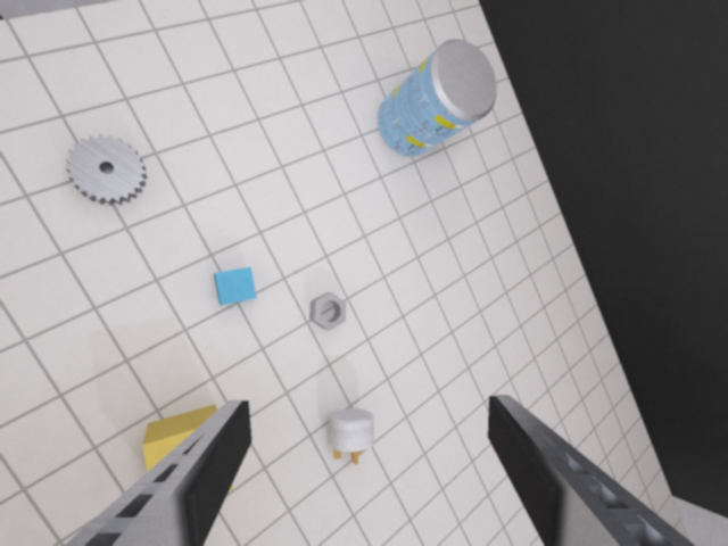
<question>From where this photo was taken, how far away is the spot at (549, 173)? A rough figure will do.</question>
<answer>70 centimetres</answer>
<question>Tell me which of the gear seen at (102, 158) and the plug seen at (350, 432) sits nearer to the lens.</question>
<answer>the gear</answer>
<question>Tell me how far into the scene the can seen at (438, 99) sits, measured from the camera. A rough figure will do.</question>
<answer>34 centimetres</answer>
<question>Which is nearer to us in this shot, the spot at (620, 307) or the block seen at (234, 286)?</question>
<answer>the block seen at (234, 286)</answer>
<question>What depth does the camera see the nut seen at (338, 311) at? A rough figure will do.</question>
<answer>39 centimetres</answer>
